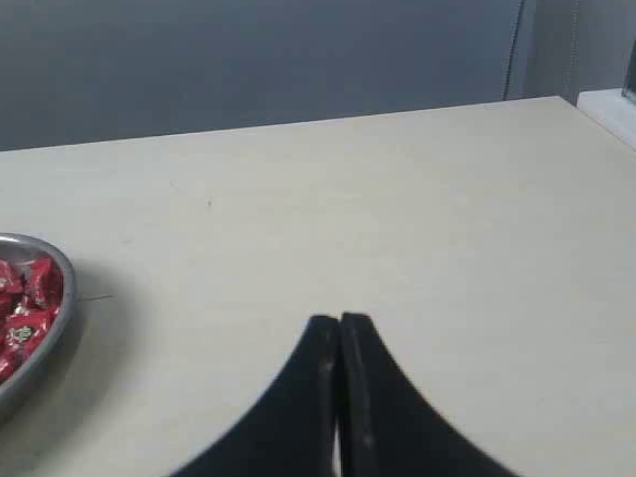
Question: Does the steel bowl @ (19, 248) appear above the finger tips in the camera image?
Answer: yes

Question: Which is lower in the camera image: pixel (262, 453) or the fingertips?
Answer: pixel (262, 453)

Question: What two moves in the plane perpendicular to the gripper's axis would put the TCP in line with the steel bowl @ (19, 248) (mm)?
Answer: 248 to the left / 105 down

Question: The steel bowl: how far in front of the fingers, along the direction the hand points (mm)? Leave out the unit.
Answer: 285

